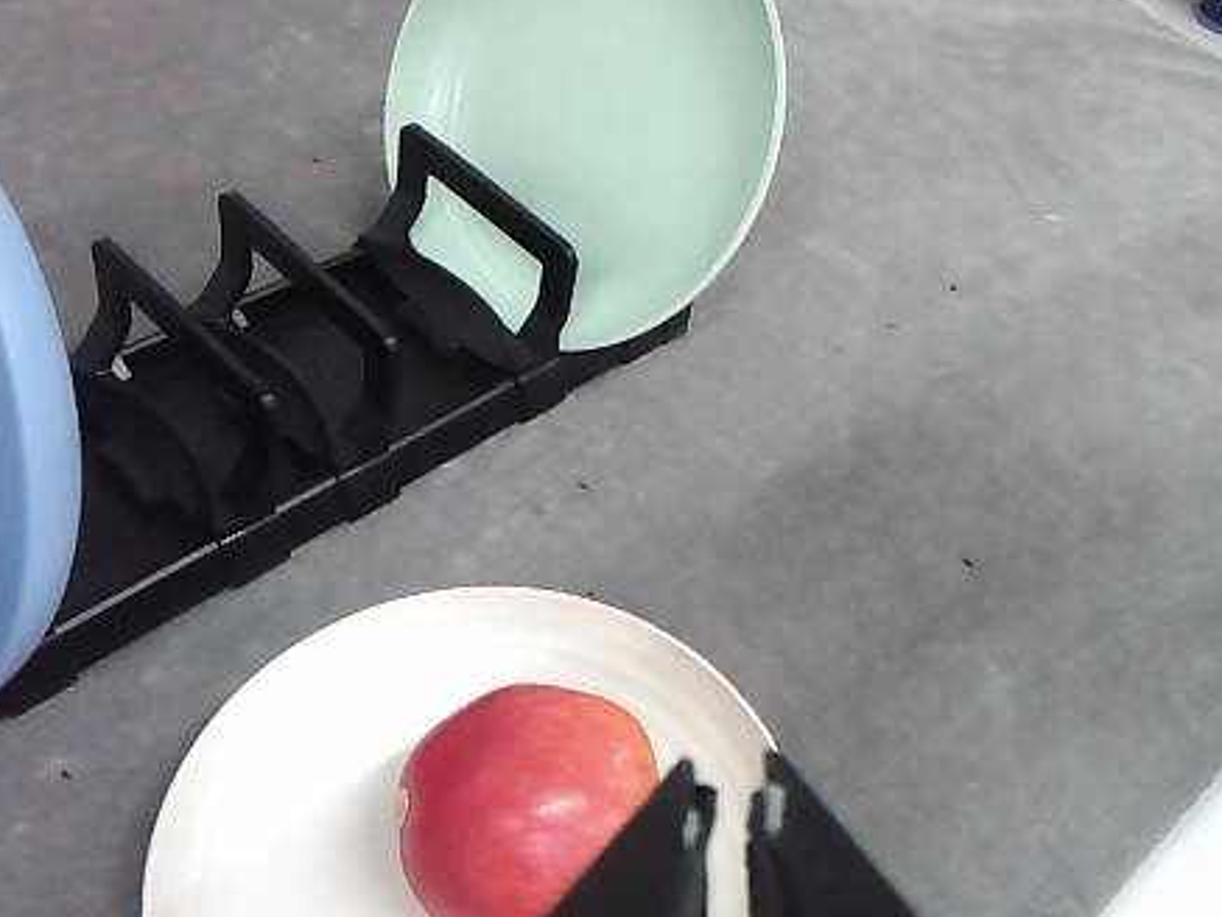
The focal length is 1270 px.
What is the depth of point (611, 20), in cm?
56.6
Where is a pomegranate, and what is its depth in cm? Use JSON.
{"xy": [521, 784], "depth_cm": 36.3}
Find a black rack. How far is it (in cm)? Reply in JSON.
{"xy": [211, 420], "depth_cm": 50.4}
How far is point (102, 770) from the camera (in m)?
0.419
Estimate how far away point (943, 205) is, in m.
0.724
